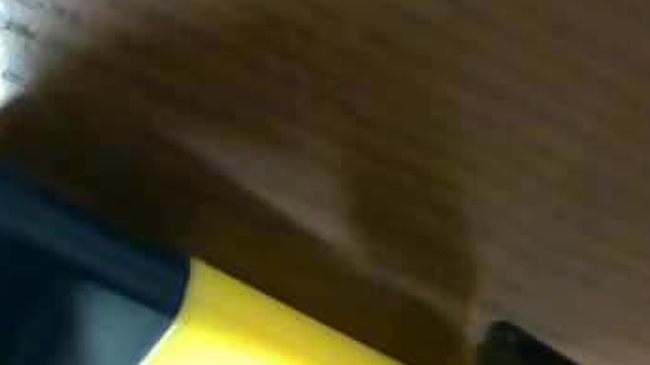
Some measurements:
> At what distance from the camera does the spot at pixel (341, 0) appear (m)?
approx. 0.079 metres
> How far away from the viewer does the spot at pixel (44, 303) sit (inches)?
approx. 2.9 inches
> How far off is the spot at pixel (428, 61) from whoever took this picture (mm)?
approx. 85 millimetres
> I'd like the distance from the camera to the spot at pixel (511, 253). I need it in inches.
approx. 4.0 inches
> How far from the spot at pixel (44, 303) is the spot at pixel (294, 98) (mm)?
approx. 42 millimetres
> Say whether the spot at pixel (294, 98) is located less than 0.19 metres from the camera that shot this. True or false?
true
